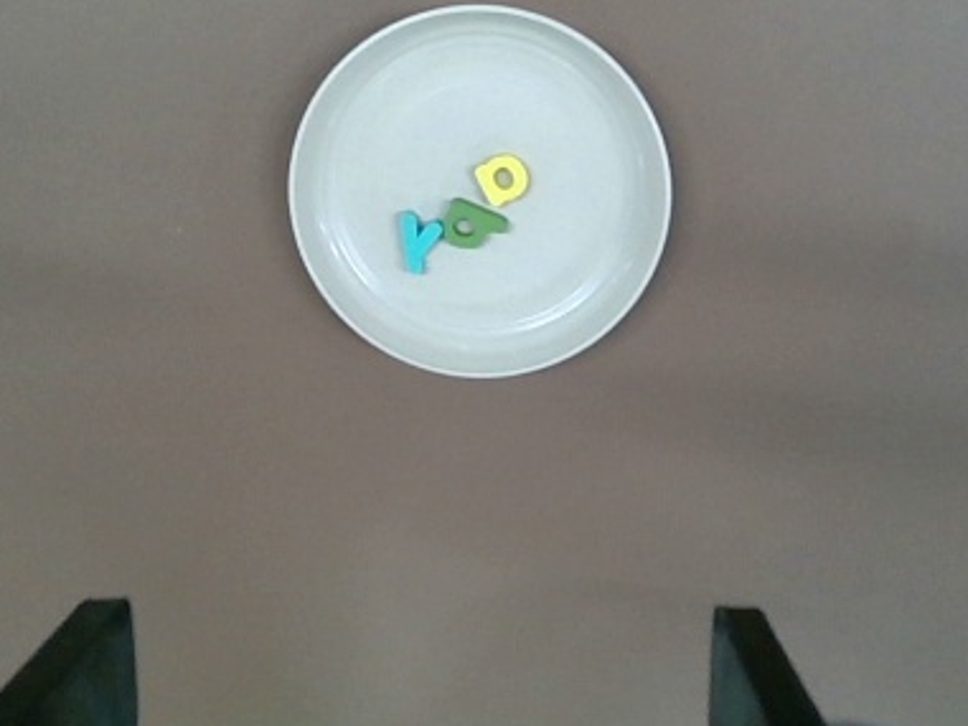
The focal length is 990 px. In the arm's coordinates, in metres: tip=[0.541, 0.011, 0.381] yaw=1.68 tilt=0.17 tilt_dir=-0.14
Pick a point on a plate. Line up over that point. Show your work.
Plate: at (458, 87)
Going straight down, the gripper lands at: (497, 190)
Offset right in the picture ≈ -0.019 m
Offset up in the picture ≈ 0.054 m
Picture right, in the arm's axes = (cos(yaw), sin(yaw)) = (cos(1.68), sin(1.68)) = (-0.109, 0.994)
Picture up, in the arm's axes = (-sin(yaw), cos(yaw)) = (-0.994, -0.109)
Move = offset right · picture right + offset up · picture up = -0.019 · (-0.109, 0.994) + 0.054 · (-0.994, -0.109) = (-0.052, -0.025) m
Target = tip + move = (0.541, 0.011) + (-0.052, -0.025) = (0.489, -0.014) m
Length of the move = √((-0.052)² + (-0.025)²) = 0.058 m
Lined up before the move (within 0.02 m)? 0.058 ≥ 0.02, so no
